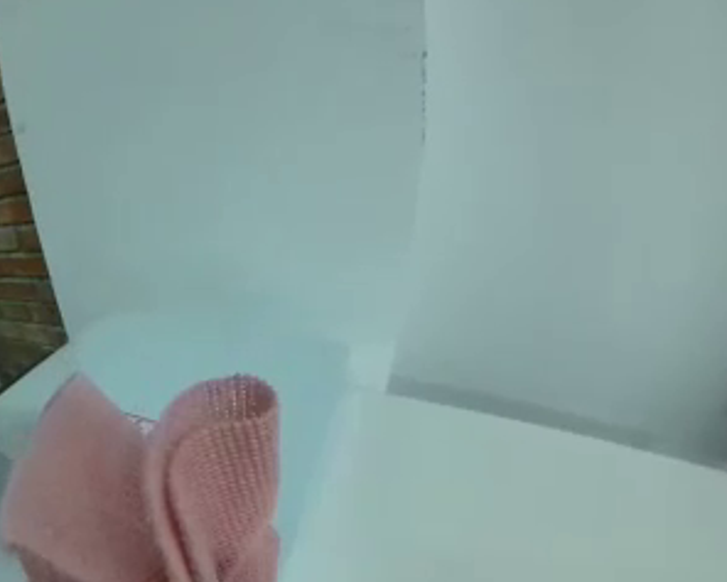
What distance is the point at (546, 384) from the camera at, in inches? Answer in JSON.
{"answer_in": 21.2}

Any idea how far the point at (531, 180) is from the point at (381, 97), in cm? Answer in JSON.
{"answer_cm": 26.0}

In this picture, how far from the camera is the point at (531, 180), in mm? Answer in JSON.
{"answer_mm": 459}

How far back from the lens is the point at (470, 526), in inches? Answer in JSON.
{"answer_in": 9.8}

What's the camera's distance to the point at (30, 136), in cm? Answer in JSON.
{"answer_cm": 29.2}

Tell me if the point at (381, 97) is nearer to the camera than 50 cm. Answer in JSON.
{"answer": true}

